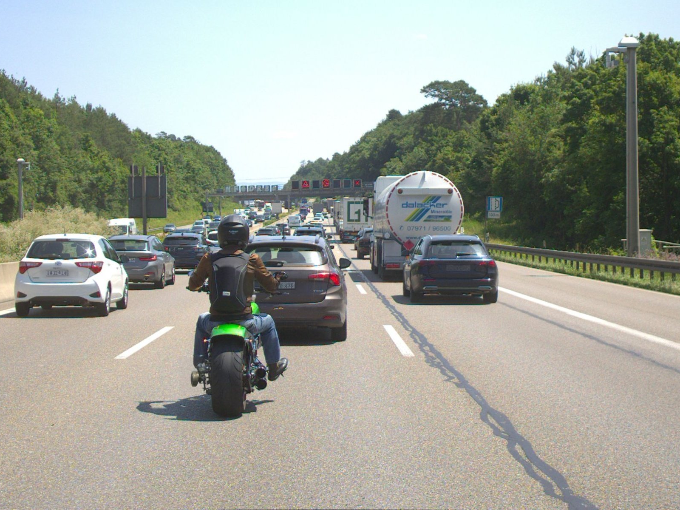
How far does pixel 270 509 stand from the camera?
798cm

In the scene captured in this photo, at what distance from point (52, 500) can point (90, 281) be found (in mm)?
17638

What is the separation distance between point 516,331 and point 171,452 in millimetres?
12927

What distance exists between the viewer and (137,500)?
27.2 ft

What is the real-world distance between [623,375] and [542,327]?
804cm

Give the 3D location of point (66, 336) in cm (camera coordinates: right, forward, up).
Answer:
(-395, 2100, -117)

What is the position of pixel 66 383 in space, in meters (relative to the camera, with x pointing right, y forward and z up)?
(-2.75, 14.62, -1.29)

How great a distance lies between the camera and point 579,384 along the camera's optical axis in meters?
14.8

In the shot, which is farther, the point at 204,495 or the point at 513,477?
the point at 513,477

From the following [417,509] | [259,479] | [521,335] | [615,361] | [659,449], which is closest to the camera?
[417,509]

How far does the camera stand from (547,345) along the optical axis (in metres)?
19.7

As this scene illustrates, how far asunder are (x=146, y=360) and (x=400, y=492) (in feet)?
30.4

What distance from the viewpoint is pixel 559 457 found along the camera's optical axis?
32.6ft

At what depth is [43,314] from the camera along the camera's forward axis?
26759 mm

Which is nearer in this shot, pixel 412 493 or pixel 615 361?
pixel 412 493

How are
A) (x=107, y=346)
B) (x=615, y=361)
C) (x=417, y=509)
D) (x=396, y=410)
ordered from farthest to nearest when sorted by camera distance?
(x=107, y=346) > (x=615, y=361) > (x=396, y=410) > (x=417, y=509)

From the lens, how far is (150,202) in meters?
68.8

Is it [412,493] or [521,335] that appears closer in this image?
[412,493]

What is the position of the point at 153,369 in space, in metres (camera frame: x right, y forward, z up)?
(-2.08, 16.20, -1.27)

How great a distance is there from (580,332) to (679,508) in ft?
47.2

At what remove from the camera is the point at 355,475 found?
9.13 metres

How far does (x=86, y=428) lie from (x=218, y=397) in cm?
104

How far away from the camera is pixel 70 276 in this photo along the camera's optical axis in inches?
1008
